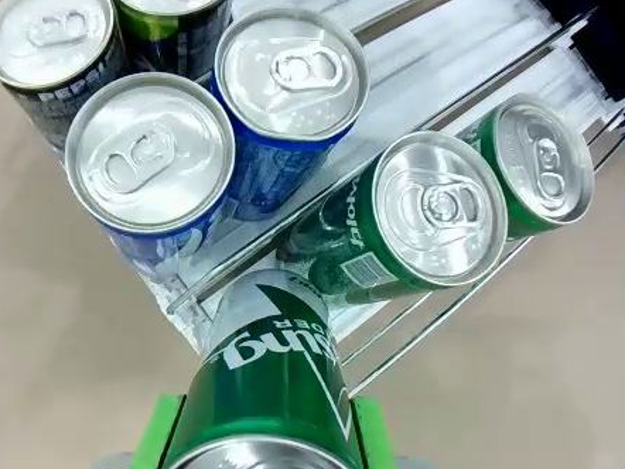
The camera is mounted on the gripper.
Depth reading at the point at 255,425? ~0.097 m.
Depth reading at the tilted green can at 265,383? ~0.113 m.
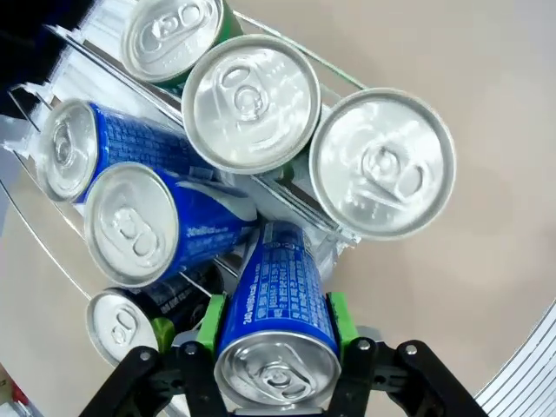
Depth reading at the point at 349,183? ~0.105 m.
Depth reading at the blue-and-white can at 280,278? ~0.134 m.
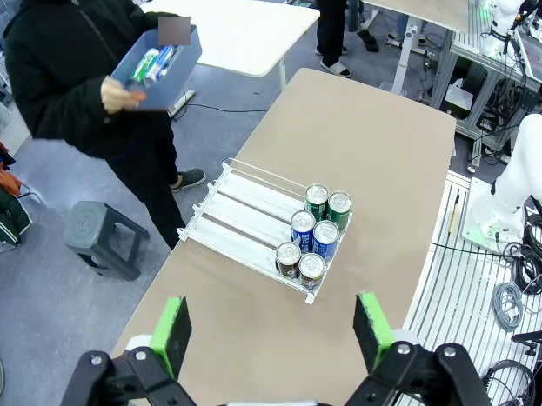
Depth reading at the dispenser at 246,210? ~0.815 m.
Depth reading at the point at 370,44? ~2.460 m.
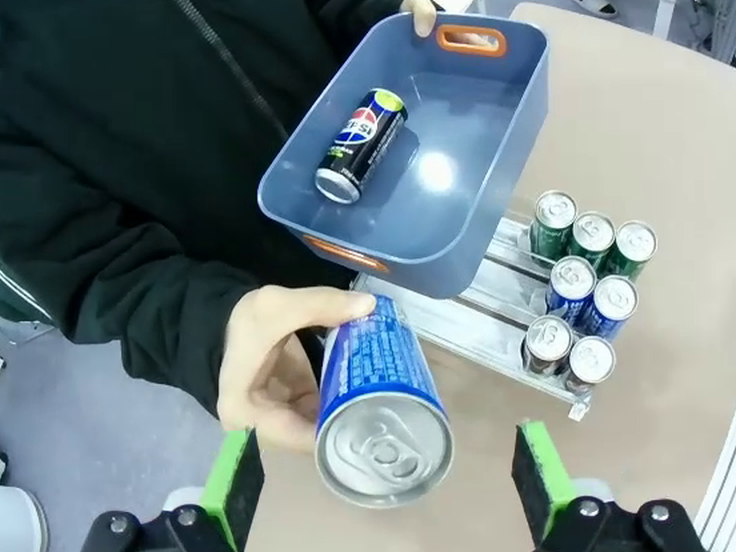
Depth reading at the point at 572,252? ~0.552 m.
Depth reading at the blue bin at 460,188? ~0.461 m.
